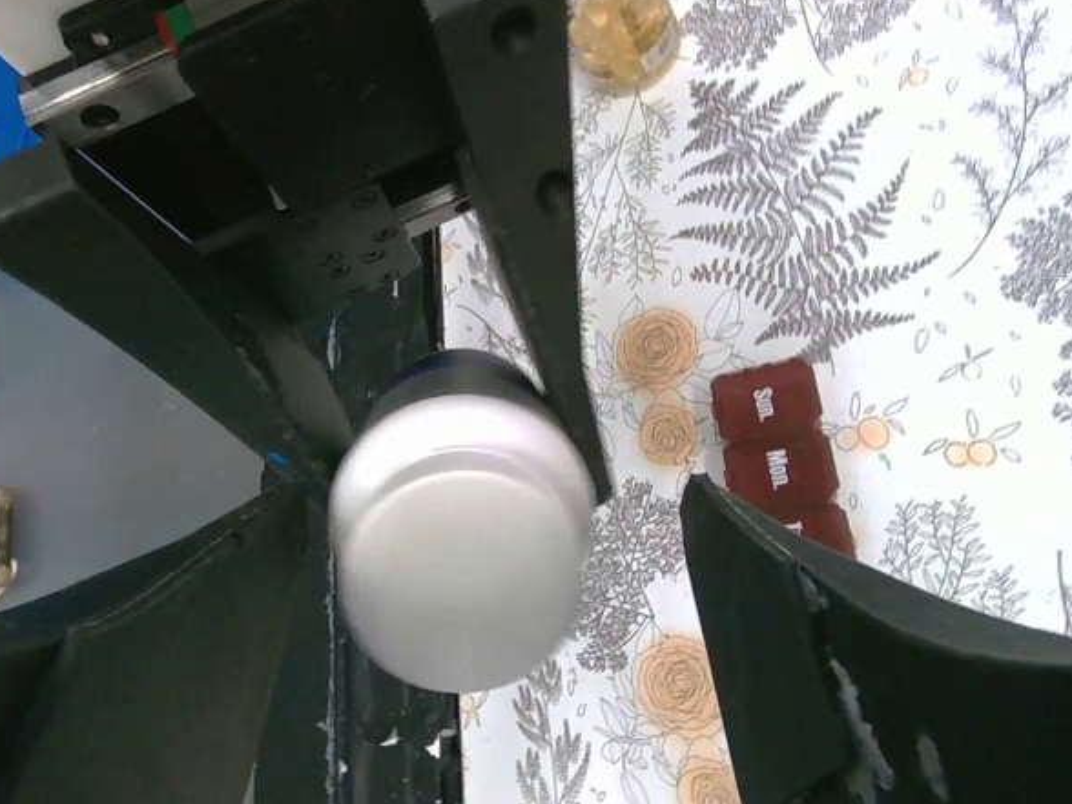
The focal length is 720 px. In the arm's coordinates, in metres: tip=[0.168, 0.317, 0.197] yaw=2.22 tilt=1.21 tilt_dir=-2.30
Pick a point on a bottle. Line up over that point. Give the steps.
Bottle: at (624, 28)
Going straight down, the gripper lands at: (495, 497)
Error right in the image ≈ -0.002 m
Error up in the image ≈ 0.236 m
Image right, in the arm's axes = (cos(yaw), sin(yaw)) = (cos(2.22), sin(2.22)) = (-0.605, 0.797)
Image up, in the arm's axes = (-sin(yaw), cos(yaw)) = (-0.797, -0.605)
Move = error right × image right + error up × image up = -0.002 × (-0.605, 0.797) + 0.236 × (-0.797, -0.605) = (-0.187, -0.144) m
Goal = tip + move = (0.168, 0.317) + (-0.187, -0.144) = (-0.019, 0.173) m
Length of the move = √((-0.187)² + (-0.144)²) = 0.236 m
Lined up to begin with (within 0.02 m)? 0.236 ≥ 0.02, so no
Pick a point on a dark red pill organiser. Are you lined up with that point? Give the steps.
Dark red pill organiser: at (766, 407)
Going straight down, the gripper lands at: (495, 497)
Error right in the image ≈ 0.039 m
Error up in the image ≈ 0.055 m
Image right, in the arm's axes = (cos(yaw), sin(yaw)) = (cos(2.22), sin(2.22)) = (-0.605, 0.797)
Image up, in the arm's axes = (-sin(yaw), cos(yaw)) = (-0.797, -0.605)
Move = error right × image right + error up × image up = 0.039 × (-0.605, 0.797) + 0.055 × (-0.797, -0.605) = (-0.067, -0.002) m
Goal = tip + move = (0.168, 0.317) + (-0.067, -0.002) = (0.101, 0.315) m
Length of the move = √((-0.067)² + (-0.002)²) = 0.067 m
Lined up (within 0.02 m)? 0.067 ≥ 0.02, so no
